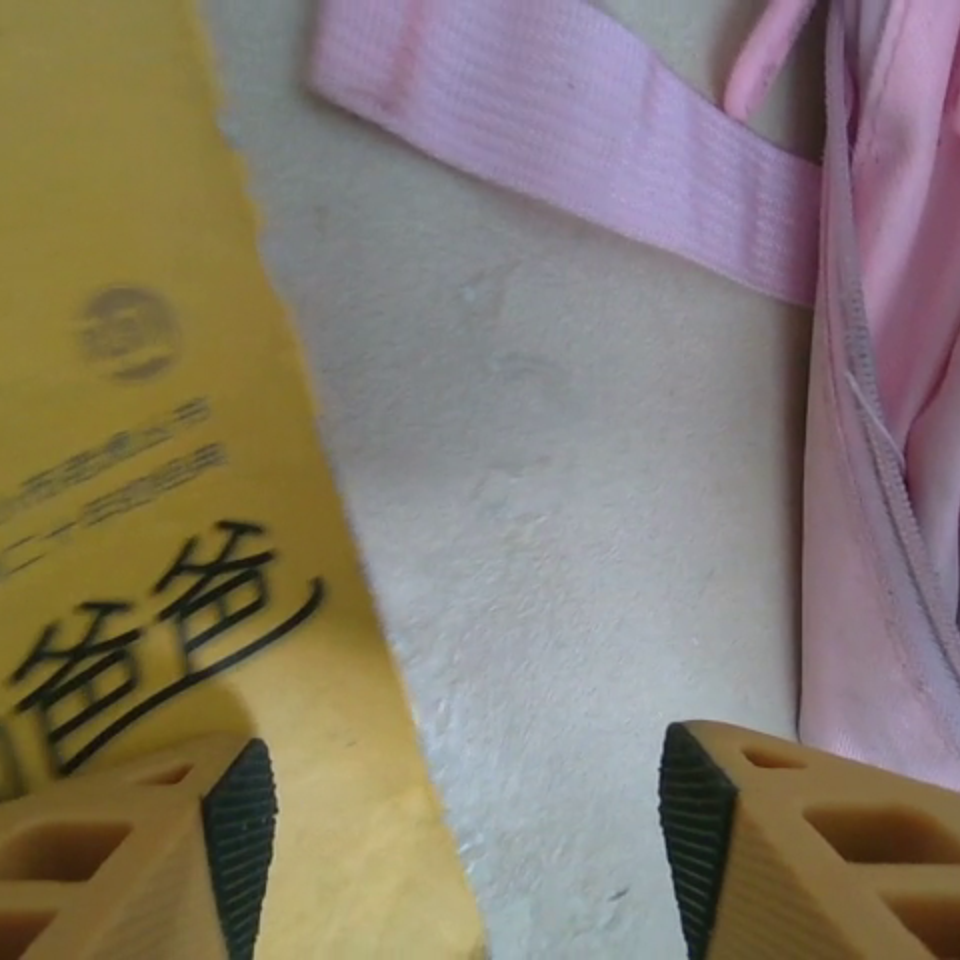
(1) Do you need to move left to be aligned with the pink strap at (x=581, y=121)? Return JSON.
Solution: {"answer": false}
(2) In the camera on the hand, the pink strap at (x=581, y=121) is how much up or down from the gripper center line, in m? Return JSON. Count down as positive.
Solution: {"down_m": -0.069}
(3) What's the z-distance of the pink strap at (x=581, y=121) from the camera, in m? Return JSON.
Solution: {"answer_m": 0.117}
